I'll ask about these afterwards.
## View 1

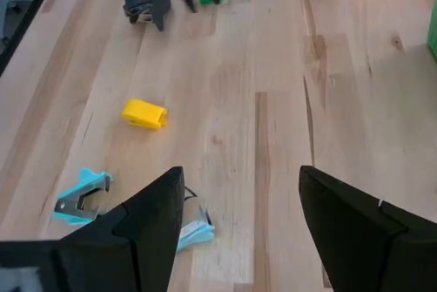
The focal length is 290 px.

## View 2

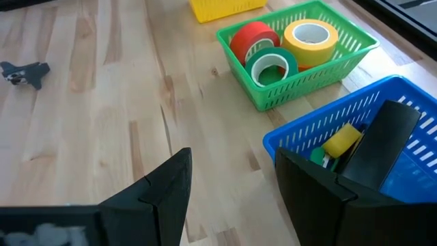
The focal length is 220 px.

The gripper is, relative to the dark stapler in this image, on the left.
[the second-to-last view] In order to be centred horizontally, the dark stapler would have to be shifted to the right.
